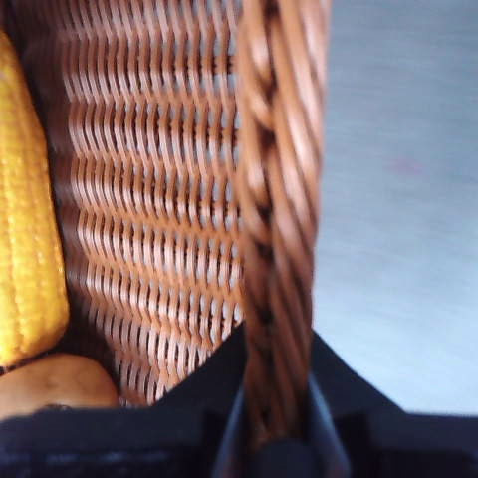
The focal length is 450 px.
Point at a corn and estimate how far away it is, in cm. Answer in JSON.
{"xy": [2, 188], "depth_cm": 17.6}
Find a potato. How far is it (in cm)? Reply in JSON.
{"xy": [27, 397], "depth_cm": 17.2}
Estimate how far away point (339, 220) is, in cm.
30.4
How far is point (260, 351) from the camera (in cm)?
9.4
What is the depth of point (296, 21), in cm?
7.9
